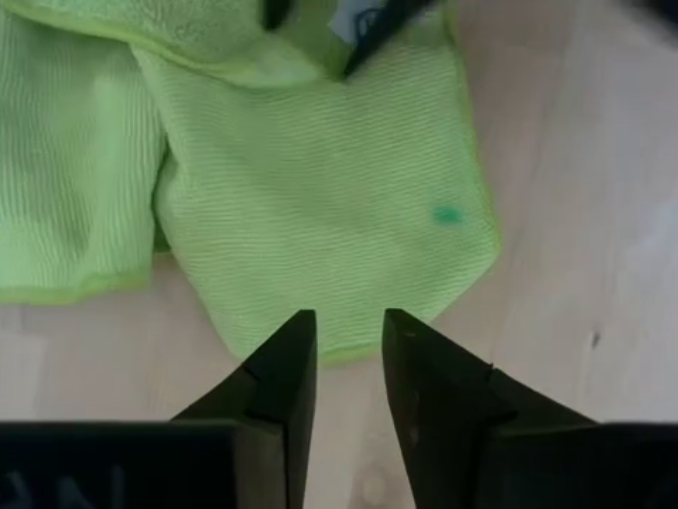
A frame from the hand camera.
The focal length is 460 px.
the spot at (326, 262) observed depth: 19.4 cm
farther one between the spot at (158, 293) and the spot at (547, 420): the spot at (158, 293)
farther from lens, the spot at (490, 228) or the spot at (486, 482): the spot at (490, 228)
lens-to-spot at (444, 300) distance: 20.0 cm
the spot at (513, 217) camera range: 20.3 cm
